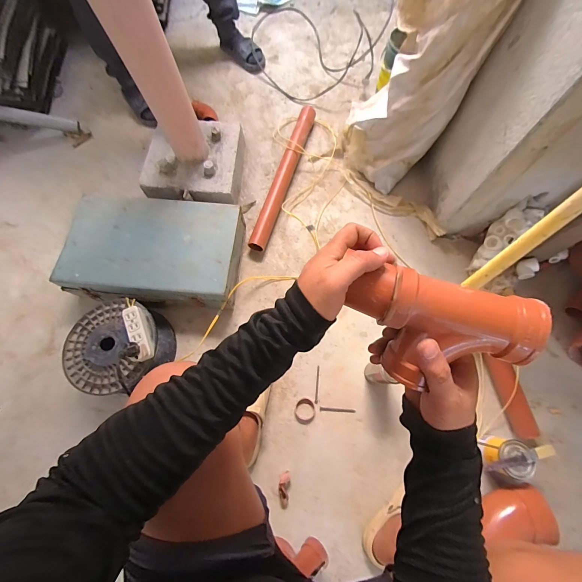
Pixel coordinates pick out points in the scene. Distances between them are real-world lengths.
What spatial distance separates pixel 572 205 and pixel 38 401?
1381 mm

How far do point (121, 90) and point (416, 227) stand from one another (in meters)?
1.31

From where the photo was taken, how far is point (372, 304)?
27.5 cm

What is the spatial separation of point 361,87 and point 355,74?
0.11m

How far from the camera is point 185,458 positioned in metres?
0.27

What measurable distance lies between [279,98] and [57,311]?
114.2 centimetres

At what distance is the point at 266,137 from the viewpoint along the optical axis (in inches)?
44.03

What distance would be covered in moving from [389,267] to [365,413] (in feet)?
2.13

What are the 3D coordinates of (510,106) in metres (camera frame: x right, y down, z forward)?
(0.501, -0.422, 0.657)

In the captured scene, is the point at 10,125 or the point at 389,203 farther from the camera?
the point at 10,125

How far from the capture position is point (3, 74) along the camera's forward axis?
3.066ft

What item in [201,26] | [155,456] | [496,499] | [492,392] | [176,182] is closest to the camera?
[155,456]

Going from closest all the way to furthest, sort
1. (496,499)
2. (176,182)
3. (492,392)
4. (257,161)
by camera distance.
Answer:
(496,499) < (492,392) < (176,182) < (257,161)

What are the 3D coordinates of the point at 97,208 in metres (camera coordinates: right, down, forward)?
(-0.588, -0.250, 0.874)

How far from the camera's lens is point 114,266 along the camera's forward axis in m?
0.81

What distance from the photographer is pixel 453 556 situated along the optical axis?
0.29m

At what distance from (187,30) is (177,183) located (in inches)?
36.40

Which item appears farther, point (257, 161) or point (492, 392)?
point (257, 161)

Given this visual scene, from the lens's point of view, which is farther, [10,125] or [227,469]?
[10,125]

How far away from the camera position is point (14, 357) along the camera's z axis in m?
0.89

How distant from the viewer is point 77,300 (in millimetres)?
913

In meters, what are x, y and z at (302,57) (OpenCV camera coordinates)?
(0.050, -1.022, 1.255)

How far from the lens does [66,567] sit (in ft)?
0.66
